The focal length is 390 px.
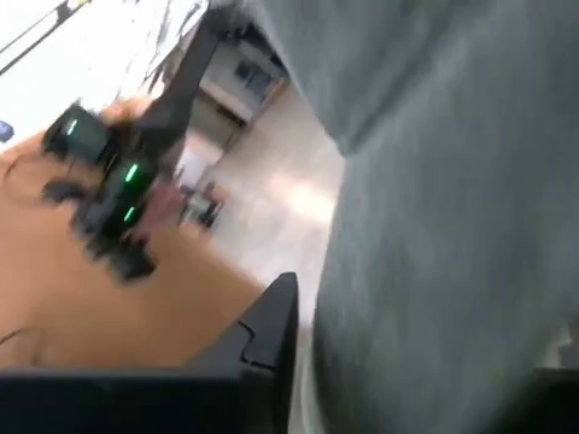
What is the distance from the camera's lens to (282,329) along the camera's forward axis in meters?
0.069

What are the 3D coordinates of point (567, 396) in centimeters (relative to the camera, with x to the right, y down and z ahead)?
(2.5, 1.6, 3.5)

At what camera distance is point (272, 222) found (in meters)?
3.975

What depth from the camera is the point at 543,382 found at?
0.037m

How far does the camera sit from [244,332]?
68 millimetres

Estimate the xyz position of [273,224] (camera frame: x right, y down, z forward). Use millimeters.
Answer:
(-168, 79, 3916)

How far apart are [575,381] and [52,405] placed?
1.85 inches

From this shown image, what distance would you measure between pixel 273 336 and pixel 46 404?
1.48 inches

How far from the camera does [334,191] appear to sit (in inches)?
125.25

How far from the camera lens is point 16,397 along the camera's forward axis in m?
0.034

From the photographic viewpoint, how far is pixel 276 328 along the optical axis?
0.229 ft

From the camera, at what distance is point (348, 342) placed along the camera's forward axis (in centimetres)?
7.3

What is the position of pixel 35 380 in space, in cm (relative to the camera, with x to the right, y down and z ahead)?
(-2.3, 1.5, 3.4)

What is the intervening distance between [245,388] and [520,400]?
26 mm

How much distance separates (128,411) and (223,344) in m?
0.029

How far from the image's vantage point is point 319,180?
3611mm
